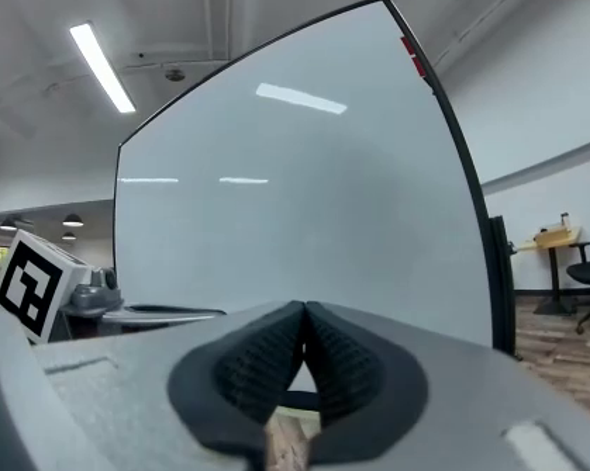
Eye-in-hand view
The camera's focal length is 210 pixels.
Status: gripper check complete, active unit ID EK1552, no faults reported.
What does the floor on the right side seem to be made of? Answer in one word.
Wood

Pixel x=131, y=214 or pixel x=242, y=17: which one is farther away from the camera? Reply in plain English.
Probably pixel x=242, y=17.

Say the depth of pixel x=471, y=301. Measure in millimeters. A rough figure will do. Reply in plain English.
I'd estimate 289 mm.

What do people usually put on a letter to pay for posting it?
A postage stamp

Pixel x=424, y=243 nearer to the lens than the whiteboard seen at x=290, y=217?
yes

What's the straight distance from the whiteboard seen at x=290, y=217 over to pixel x=168, y=300? Measure in millimeters. A rough figure will do. Reply in plain English.
The distance is about 477 mm.

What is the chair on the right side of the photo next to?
The chair is next to a wooden-topped table.

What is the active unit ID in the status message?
EK1552

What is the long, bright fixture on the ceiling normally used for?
Lighting the room

